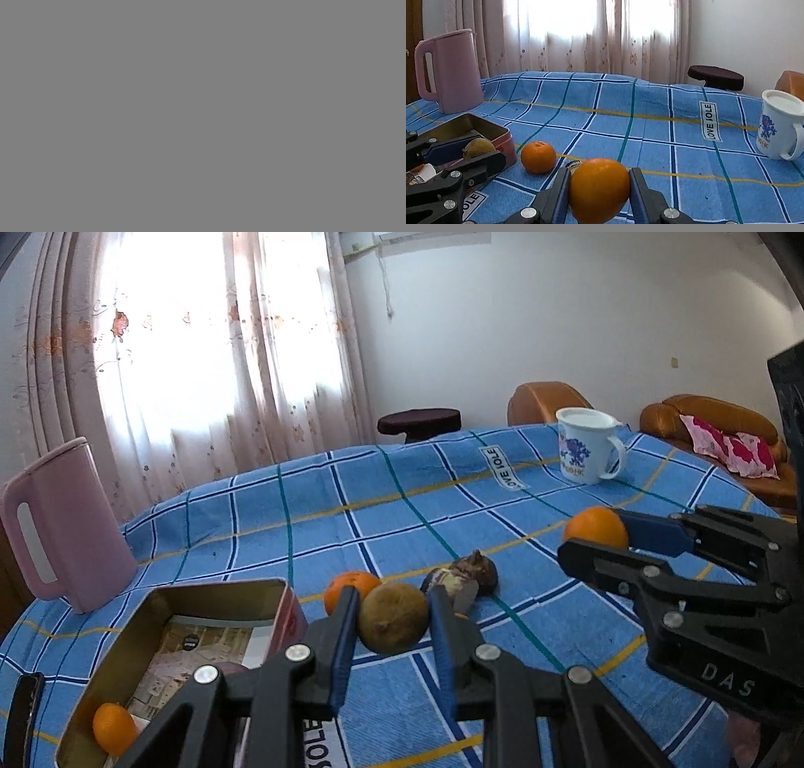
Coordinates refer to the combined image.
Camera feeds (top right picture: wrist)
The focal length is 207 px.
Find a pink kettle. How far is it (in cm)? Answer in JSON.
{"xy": [449, 72], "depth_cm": 42.2}
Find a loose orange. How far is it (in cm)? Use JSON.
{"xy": [539, 157], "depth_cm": 25.0}
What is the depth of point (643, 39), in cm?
176.4
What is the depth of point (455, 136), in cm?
32.0
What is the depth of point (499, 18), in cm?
95.9
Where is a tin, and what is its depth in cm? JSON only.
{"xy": [491, 132], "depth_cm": 30.9}
